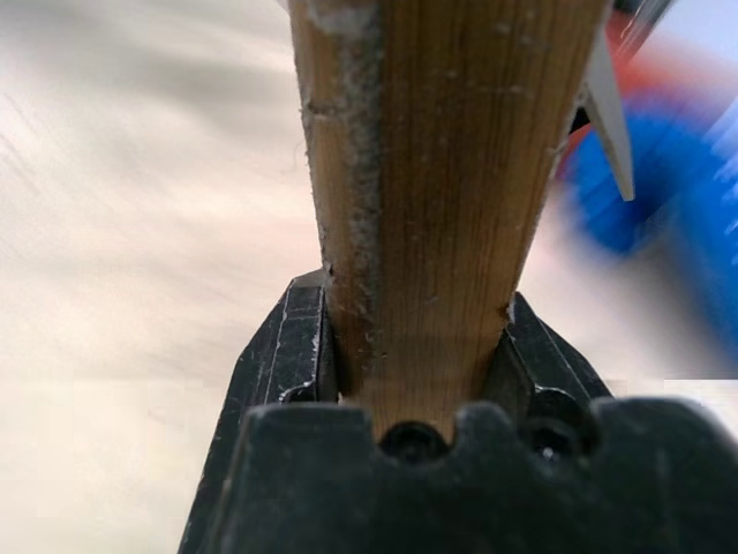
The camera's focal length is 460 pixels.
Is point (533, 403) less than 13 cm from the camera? yes
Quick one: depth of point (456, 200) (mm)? Estimated at 60 mm.
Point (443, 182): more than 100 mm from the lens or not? no
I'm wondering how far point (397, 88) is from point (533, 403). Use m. Straight line: 0.047 m.
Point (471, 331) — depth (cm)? 6.9 cm from the camera.
